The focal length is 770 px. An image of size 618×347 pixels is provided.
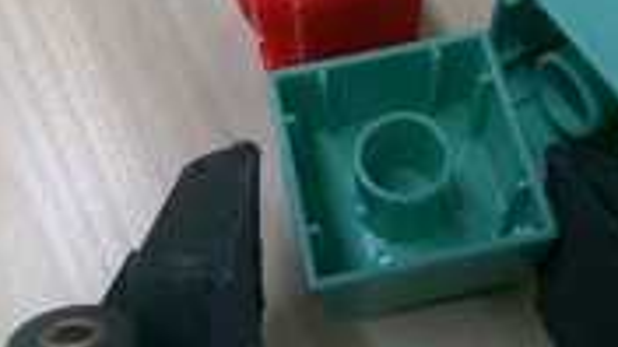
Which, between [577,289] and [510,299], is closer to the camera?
[577,289]

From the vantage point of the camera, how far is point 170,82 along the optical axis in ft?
0.44

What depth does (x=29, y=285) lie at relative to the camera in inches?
4.73

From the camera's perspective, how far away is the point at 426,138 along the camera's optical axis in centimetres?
8.9

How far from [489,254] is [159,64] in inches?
2.99

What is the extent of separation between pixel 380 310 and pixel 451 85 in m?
0.03

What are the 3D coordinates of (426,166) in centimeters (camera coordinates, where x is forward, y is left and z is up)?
(9.4, -1.5, 0.1)

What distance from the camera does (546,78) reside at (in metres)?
0.11

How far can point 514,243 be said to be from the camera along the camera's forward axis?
8.0 cm

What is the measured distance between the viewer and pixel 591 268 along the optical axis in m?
0.08

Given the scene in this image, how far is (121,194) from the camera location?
125mm

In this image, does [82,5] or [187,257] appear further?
[82,5]

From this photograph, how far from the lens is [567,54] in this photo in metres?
0.10

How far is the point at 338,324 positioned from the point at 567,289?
0.04 meters

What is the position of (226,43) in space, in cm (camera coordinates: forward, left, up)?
(13.5, 1.4, 2.3)

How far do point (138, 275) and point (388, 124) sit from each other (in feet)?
0.11

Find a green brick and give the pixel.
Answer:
(412, 177)

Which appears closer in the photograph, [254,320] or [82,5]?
[254,320]
